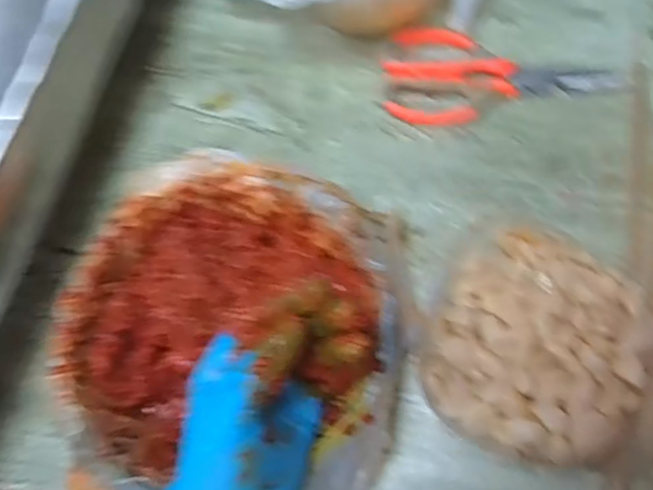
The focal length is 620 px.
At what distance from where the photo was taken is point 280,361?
328 mm

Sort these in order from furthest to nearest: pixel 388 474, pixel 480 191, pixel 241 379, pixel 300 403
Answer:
pixel 480 191
pixel 388 474
pixel 300 403
pixel 241 379

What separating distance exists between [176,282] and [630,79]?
1.267 feet

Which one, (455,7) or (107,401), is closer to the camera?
(107,401)

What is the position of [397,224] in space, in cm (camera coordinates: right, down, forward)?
(5.4, -1.5, 45.1)

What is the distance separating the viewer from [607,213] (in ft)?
1.432

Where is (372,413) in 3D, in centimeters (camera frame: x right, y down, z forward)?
(2.9, 10.1, 37.6)

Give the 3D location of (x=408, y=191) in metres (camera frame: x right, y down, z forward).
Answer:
(0.065, -0.043, 0.483)

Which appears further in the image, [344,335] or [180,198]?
[180,198]

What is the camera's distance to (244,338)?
353 millimetres

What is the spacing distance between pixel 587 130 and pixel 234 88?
0.295 m

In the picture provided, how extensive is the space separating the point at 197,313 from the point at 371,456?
0.153m

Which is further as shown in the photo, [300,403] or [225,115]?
[225,115]

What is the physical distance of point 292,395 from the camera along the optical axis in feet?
1.184

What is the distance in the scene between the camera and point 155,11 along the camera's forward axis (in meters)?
0.562

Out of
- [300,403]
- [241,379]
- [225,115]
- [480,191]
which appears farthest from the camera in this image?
[225,115]

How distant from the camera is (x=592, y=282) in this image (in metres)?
0.374

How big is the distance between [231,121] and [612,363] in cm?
35.1

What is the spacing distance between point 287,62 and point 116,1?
0.433 feet

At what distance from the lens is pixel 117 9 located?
49.4 cm

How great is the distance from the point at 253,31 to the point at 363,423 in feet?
1.146

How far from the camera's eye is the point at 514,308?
1.264 feet

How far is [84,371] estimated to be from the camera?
0.425 metres
